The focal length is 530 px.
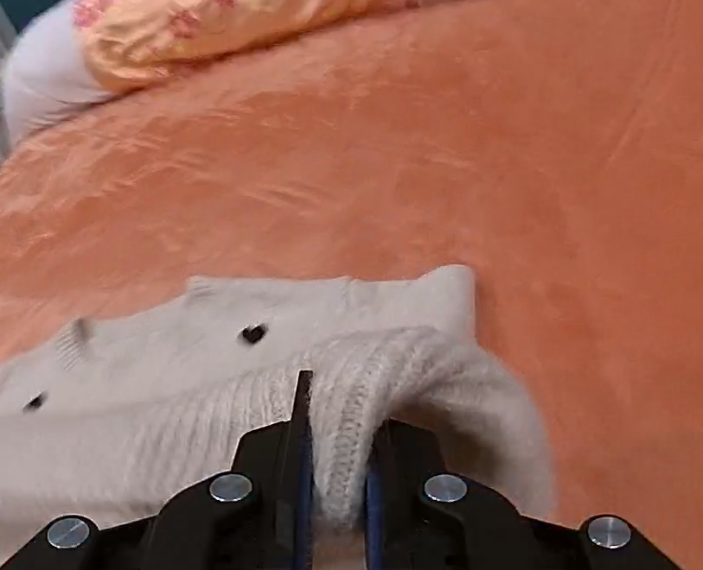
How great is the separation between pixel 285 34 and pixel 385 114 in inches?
15.45

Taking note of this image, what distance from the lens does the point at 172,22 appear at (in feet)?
2.699

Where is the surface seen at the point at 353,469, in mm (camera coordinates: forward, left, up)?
(96, 0, -35)

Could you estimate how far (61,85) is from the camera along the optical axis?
0.916 meters

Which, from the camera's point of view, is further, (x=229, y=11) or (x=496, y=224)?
(x=229, y=11)

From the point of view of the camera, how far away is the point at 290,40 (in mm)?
826

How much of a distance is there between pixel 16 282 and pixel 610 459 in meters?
0.654

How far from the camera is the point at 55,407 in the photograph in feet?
1.278

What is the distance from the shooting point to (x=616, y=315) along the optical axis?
0.298 m

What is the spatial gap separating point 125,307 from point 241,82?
442mm

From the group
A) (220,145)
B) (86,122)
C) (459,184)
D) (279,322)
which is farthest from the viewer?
(86,122)

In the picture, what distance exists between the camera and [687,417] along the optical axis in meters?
0.237

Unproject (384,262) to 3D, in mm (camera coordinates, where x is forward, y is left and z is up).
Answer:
(398, -25, 16)

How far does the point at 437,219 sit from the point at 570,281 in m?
0.123

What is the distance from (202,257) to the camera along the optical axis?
48.0cm

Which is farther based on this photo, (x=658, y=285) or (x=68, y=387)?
(x=68, y=387)

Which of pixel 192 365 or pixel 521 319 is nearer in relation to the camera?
pixel 521 319

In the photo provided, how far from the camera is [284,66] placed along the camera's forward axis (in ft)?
2.458

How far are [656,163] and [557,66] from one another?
0.662 feet

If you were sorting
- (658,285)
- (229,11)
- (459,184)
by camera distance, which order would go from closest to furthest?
1. (658,285)
2. (459,184)
3. (229,11)

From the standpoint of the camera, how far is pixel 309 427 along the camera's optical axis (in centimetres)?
10.4

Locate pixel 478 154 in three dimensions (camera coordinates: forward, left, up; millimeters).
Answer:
(451, -113, 114)

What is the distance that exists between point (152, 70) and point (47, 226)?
0.400 m
